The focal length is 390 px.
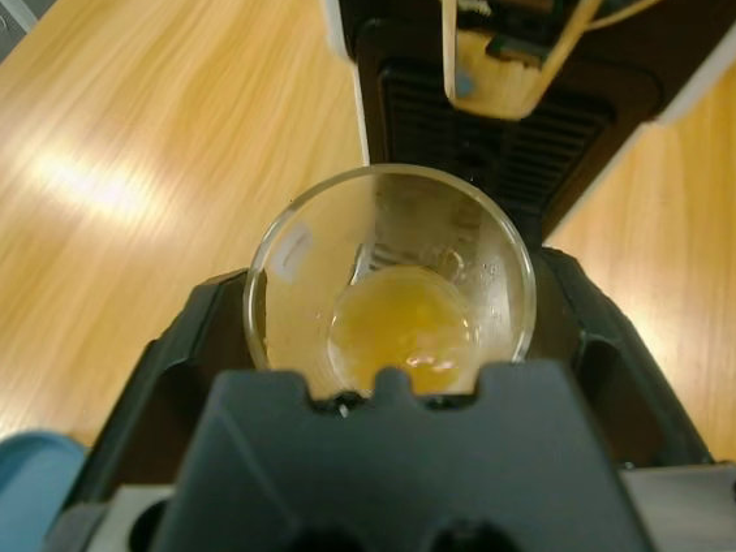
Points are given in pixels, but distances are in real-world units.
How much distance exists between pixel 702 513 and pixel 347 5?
0.122 meters

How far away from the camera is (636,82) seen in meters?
0.095

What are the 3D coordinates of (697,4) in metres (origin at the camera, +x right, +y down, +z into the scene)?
(0.067, -0.055, 0.075)

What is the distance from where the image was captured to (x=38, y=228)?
0.241m

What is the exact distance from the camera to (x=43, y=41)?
30.8cm

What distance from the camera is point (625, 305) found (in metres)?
0.200

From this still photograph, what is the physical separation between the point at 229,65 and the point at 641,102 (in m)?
0.270

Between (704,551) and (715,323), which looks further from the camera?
(715,323)

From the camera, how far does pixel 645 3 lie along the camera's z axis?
0.074m

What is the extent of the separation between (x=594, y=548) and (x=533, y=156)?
0.119 metres

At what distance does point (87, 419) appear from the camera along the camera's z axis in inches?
7.70

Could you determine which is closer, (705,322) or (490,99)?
(490,99)

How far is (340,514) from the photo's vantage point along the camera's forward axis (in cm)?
4.1

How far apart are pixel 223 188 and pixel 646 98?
217 millimetres

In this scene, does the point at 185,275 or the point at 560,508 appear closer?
the point at 560,508

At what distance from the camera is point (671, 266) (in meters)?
0.206

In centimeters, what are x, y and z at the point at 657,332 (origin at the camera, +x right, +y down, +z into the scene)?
(15.0, 2.9, 19.3)

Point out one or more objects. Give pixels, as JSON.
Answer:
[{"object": "tumbler", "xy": [297, 250]}]
